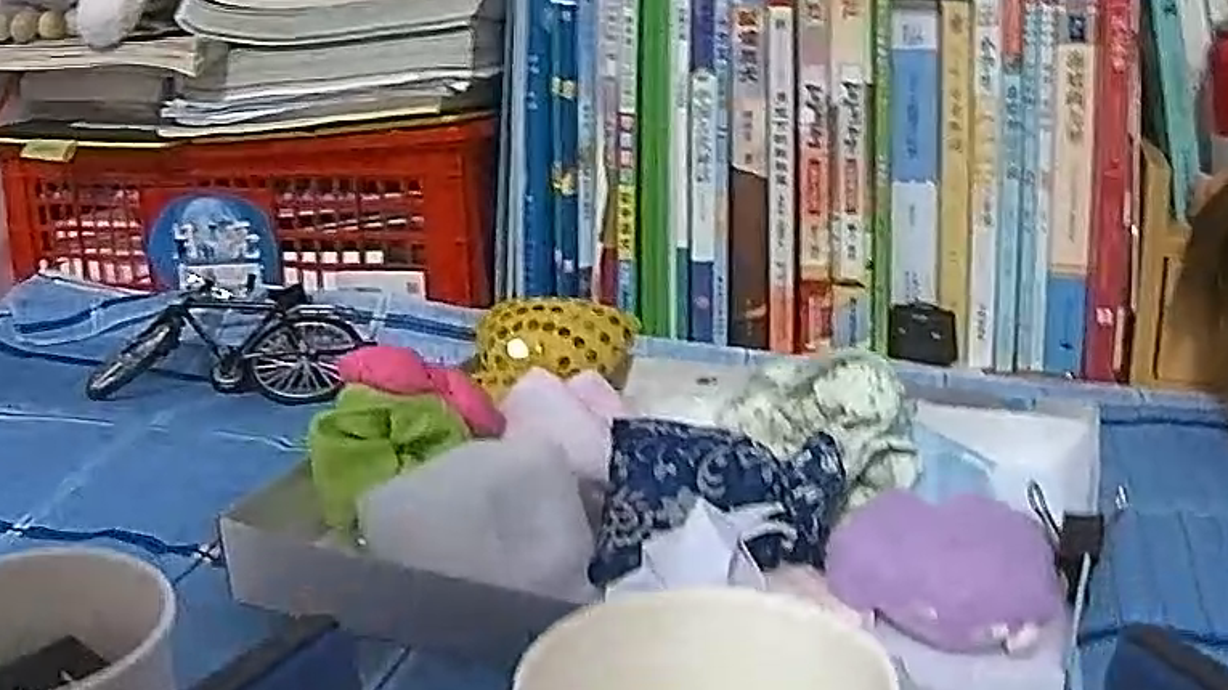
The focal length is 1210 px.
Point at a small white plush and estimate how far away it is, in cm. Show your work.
Pixel: (485, 511)
Endpoints: (374, 487), (591, 527)
Size in pixels = √((591 - 374)² + (527 - 487)²) = 221 px
Physical size ≈ 7.8 cm
Distance from the camera = focal length × physical size / size in pixels = 1210 × 7.8 / 221 = 42.7 cm
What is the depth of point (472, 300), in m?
0.685
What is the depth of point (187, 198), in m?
0.702
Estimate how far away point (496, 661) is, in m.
0.378
